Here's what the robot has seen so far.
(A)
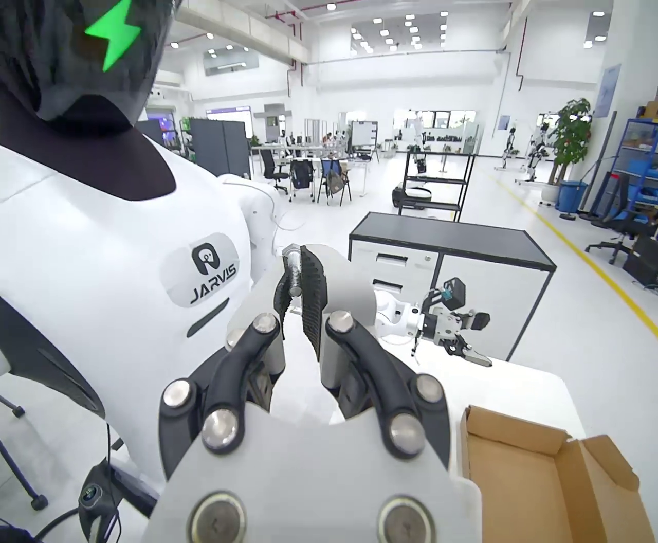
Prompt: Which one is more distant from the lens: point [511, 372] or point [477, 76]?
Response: point [477, 76]

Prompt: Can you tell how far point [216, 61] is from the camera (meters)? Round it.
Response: 5.4 m

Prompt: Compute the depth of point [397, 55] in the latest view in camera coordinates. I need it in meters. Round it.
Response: 5.5 m

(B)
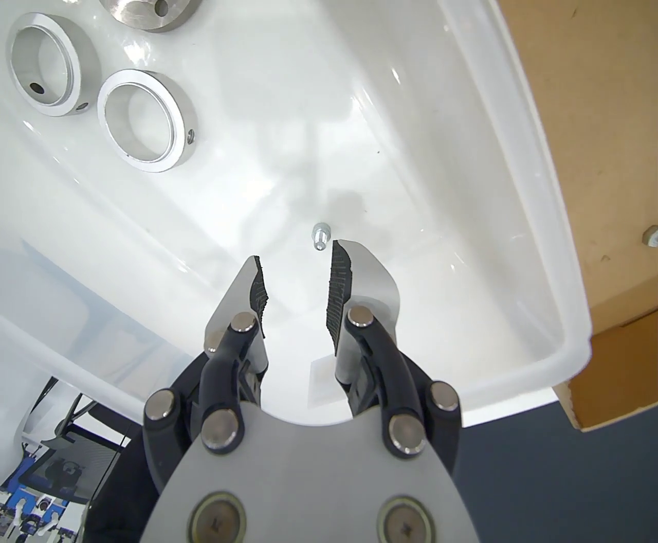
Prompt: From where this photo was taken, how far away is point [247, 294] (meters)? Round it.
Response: 0.1 m

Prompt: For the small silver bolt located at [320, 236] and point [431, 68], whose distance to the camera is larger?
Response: the small silver bolt located at [320, 236]

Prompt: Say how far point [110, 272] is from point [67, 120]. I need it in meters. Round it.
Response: 0.1 m

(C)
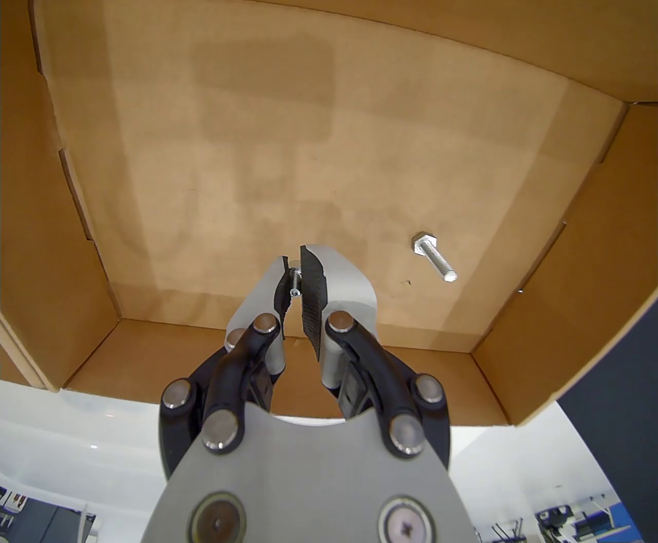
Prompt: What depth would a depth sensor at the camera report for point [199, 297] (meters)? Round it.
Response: 0.2 m

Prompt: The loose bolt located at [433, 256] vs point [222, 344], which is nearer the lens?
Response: the loose bolt located at [433, 256]

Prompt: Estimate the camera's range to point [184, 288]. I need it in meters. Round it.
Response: 0.2 m

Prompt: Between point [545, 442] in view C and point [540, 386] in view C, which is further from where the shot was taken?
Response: point [545, 442] in view C

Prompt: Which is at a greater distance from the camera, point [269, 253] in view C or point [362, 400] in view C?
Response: point [269, 253] in view C

